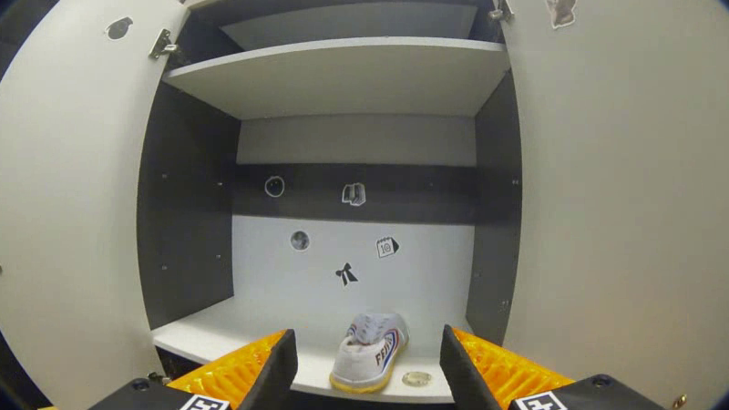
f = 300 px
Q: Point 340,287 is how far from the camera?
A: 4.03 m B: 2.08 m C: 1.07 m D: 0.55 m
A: D
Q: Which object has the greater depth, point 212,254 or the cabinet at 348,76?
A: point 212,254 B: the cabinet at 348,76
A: A
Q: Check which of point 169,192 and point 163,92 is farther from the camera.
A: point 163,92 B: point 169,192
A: B
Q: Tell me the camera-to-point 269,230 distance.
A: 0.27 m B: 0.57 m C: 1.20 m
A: B
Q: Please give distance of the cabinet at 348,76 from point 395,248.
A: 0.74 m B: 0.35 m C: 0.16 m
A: B
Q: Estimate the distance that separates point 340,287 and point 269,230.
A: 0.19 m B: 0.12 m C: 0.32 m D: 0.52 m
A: A
